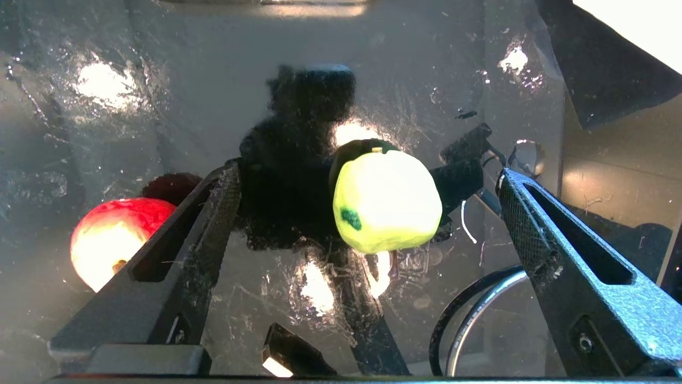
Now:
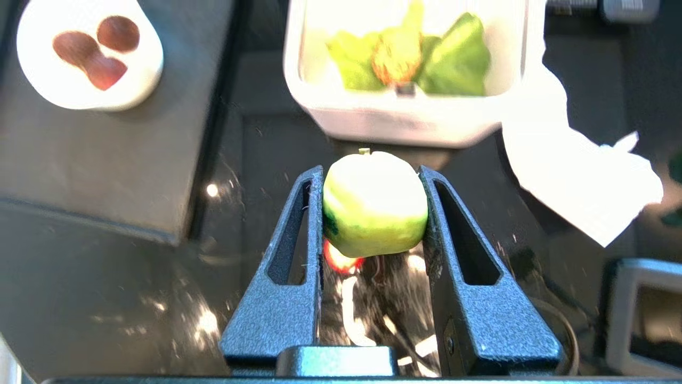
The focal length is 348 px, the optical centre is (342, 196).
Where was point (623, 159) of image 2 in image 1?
out of view
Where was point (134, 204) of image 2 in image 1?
out of view
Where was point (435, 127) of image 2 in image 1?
out of view
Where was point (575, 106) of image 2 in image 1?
out of view
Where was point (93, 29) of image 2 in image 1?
out of view
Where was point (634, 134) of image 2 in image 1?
out of view
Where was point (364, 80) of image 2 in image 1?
out of view
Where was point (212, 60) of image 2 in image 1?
out of view
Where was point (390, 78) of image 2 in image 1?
out of view
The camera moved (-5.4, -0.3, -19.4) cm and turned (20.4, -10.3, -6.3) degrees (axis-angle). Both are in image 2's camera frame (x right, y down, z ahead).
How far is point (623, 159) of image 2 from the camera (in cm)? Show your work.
Same point in image 1: out of view, so can't triangulate
Estimated depth ≈ 29.8 cm
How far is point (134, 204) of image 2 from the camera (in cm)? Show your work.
Same point in image 1: out of view, so can't triangulate
Estimated depth ≈ 34.0 cm
